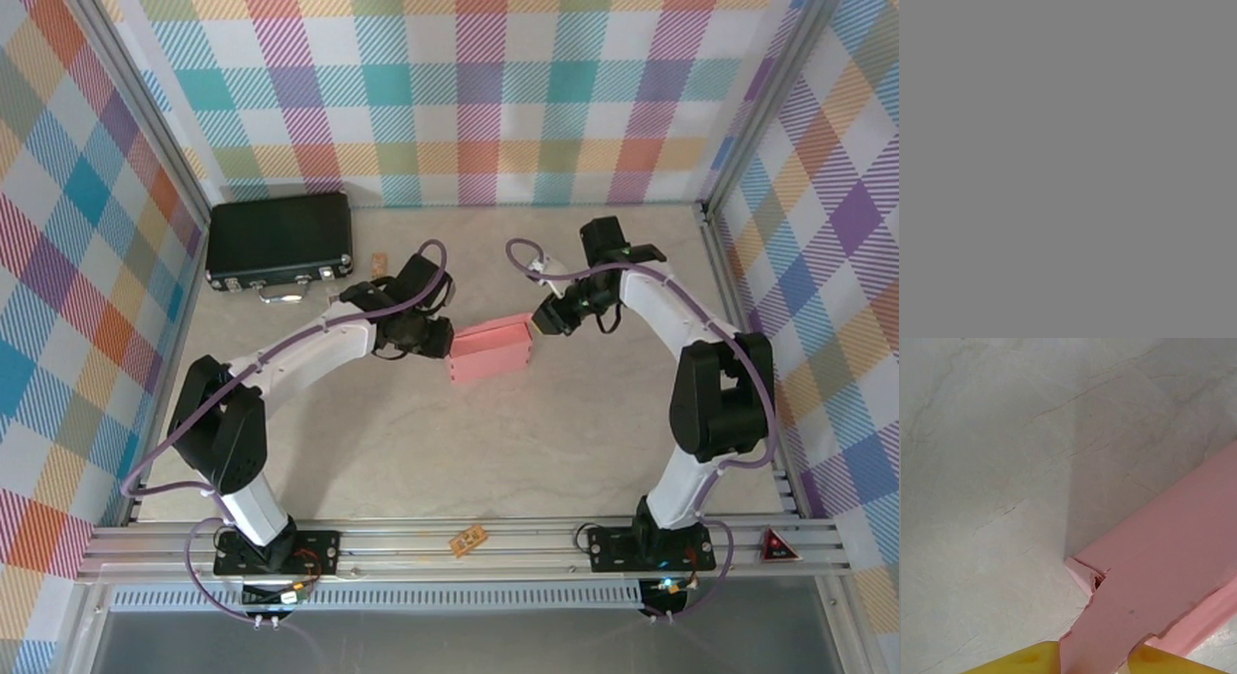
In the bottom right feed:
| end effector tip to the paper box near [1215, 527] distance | 5.4 centimeters. |
